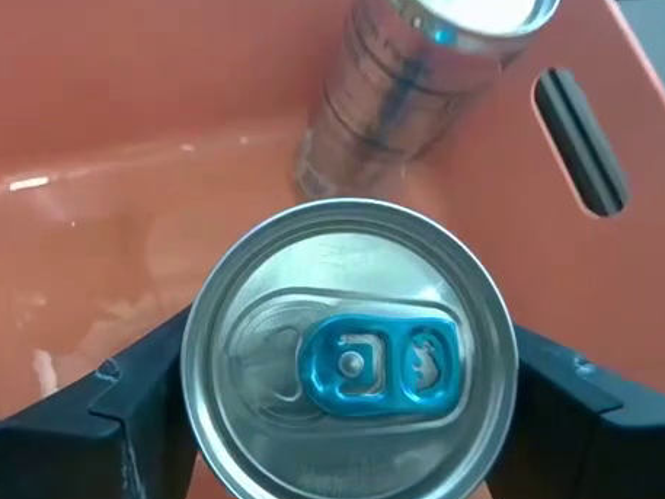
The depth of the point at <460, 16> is thirteen centimetres.
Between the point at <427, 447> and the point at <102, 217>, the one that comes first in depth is the point at <427, 447>.
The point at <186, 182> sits twenty-three centimetres from the camera.
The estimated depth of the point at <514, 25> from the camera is thirteen centimetres.
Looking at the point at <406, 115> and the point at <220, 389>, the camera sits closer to the point at <220, 389>.
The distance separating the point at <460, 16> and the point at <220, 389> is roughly eleven centimetres.
